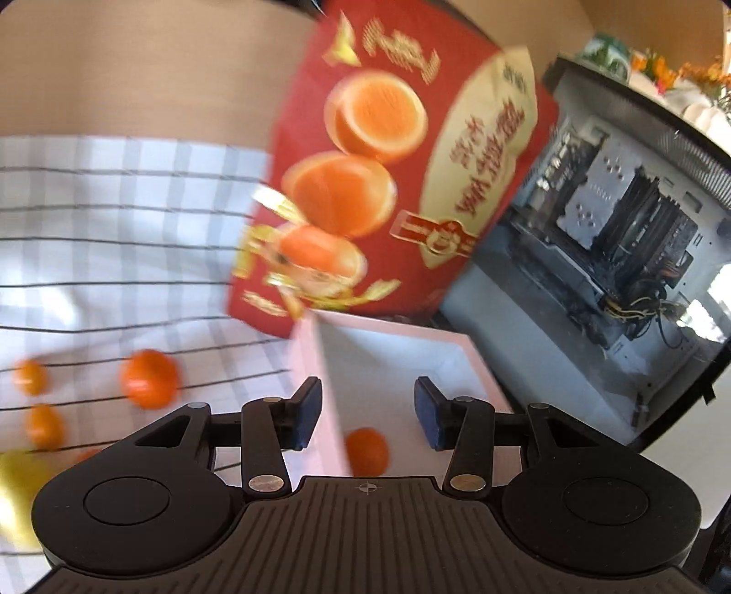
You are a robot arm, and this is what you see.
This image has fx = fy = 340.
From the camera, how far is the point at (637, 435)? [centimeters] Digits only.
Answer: 26.1
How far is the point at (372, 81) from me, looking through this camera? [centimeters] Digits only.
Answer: 22.0
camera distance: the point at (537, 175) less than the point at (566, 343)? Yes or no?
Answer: No
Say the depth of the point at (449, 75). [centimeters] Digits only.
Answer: 23.2
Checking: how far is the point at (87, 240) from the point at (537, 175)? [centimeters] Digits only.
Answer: 56.5
